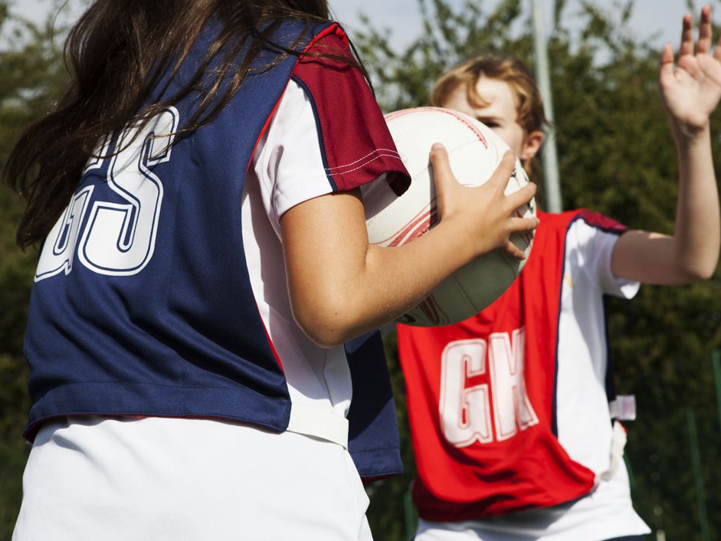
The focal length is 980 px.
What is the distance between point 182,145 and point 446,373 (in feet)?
5.82

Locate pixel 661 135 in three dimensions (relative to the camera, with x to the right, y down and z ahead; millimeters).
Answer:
(4578, -2056, 14904)

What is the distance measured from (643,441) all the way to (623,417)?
6.15 meters

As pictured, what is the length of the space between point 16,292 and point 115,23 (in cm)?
1383

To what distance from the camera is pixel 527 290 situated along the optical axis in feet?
10.9

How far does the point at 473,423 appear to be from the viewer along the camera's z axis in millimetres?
3212

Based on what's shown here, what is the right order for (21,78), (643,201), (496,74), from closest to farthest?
(496,74) → (643,201) → (21,78)

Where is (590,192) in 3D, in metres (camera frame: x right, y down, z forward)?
(3.33, -1.13, 14.21)

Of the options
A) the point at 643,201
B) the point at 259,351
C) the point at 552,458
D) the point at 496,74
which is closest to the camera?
the point at 259,351

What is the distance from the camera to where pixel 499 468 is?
312 cm

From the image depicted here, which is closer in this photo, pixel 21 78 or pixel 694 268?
pixel 694 268

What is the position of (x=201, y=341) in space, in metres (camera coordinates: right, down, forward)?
(-0.27, 0.12, 1.65)

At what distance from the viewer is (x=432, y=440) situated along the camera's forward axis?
3281 millimetres

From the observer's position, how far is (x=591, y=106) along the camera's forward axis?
14517 millimetres

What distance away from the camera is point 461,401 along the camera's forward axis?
3.24m

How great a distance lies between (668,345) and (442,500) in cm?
1127

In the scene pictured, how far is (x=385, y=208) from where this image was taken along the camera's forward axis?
2109mm

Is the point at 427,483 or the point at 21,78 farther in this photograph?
the point at 21,78

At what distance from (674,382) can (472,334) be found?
694 cm

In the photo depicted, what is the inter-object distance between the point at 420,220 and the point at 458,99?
1.58 metres

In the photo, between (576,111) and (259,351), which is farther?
(576,111)

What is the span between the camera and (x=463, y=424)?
10.6 ft

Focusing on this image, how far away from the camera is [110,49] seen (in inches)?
79.4
